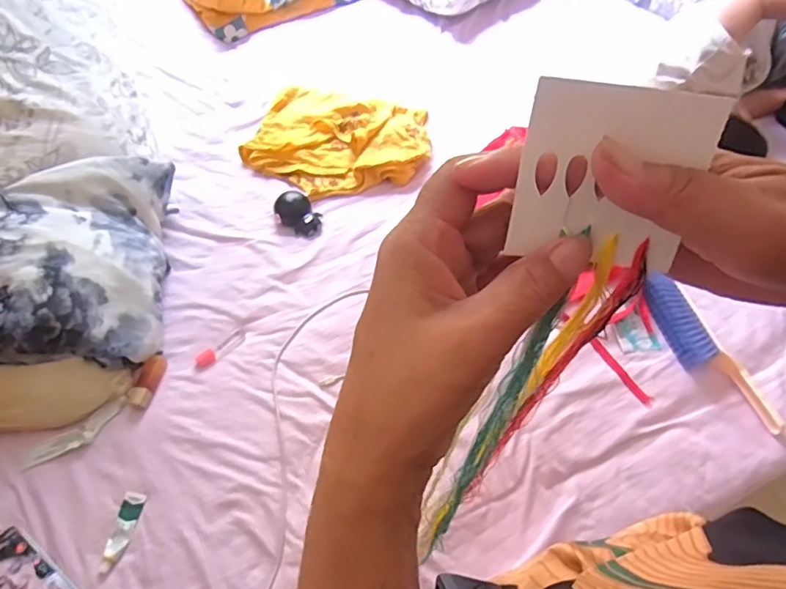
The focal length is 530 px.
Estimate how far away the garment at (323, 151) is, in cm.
105.2
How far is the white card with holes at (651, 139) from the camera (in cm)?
19.0
